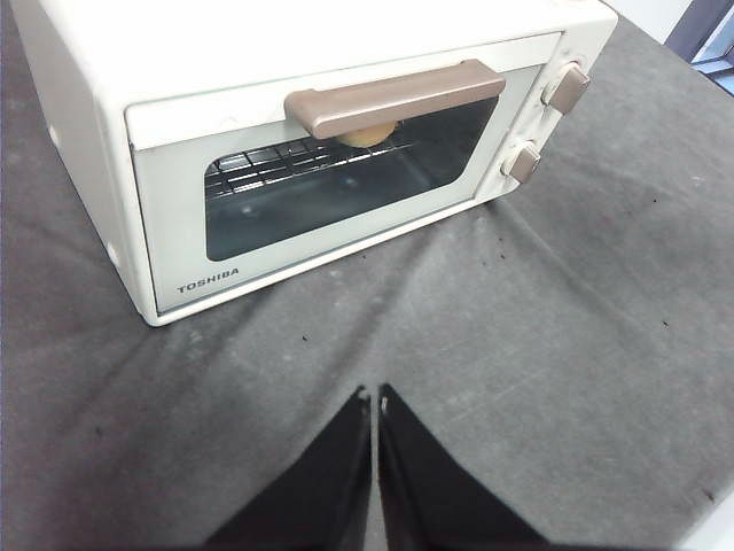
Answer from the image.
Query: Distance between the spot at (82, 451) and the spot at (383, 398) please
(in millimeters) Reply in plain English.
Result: Roughly 286 mm.
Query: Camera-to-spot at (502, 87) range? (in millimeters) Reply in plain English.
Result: It's roughly 324 mm from the lens.
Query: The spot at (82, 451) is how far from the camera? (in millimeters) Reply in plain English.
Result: Depth: 316 mm.
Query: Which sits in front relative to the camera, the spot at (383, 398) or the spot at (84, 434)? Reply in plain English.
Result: The spot at (383, 398) is closest.
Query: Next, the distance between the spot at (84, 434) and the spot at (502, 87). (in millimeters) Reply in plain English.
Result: Straight line: 335 mm.
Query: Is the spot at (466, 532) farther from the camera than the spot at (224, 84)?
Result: no
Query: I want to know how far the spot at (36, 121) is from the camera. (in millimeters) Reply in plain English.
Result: I'd estimate 473 mm.
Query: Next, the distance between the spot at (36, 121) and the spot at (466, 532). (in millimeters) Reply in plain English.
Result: It's about 544 mm.
